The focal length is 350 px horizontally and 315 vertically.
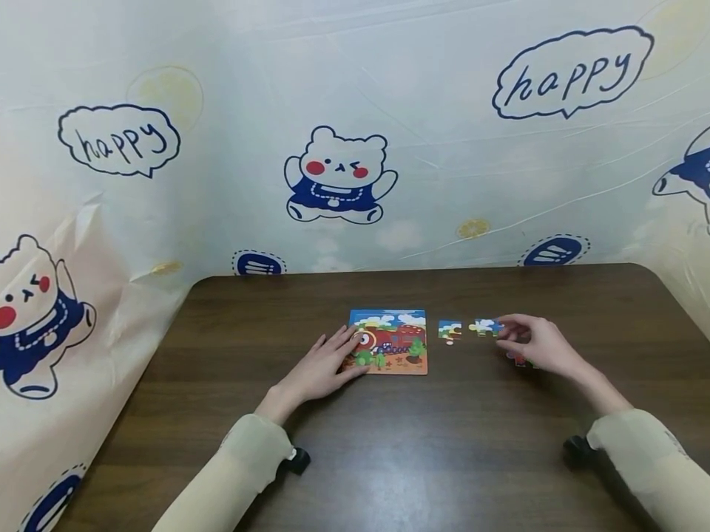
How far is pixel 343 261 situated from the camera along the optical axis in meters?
0.781

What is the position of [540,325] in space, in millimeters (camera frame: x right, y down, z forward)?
(280, 99, 509)

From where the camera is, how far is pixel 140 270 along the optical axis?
707 millimetres

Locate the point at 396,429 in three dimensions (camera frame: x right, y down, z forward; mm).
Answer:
(65, 280, 535)

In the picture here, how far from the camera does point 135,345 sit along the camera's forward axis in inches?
26.30

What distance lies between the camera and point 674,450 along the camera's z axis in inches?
14.28

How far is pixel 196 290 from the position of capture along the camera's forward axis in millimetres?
838

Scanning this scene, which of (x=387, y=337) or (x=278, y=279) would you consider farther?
(x=278, y=279)

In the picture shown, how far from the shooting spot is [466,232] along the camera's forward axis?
2.203 ft

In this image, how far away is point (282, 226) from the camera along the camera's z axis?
69.4cm

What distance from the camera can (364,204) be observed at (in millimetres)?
626

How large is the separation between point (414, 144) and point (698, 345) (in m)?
0.612

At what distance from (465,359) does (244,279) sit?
537mm

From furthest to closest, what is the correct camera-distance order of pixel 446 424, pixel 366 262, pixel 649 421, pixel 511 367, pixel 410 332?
pixel 366 262 → pixel 410 332 → pixel 511 367 → pixel 446 424 → pixel 649 421

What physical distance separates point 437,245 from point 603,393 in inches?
15.46

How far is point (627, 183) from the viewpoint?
567mm

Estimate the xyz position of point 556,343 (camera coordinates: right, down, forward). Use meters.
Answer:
(0.286, 0.122, 0.478)

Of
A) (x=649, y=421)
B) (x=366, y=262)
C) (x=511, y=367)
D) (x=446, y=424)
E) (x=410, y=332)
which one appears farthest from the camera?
(x=366, y=262)

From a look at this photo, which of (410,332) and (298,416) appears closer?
(298,416)

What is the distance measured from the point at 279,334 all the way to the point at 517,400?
1.450ft

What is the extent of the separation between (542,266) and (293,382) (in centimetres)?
60.0

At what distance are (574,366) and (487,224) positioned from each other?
0.307m

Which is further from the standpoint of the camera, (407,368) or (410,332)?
(410,332)
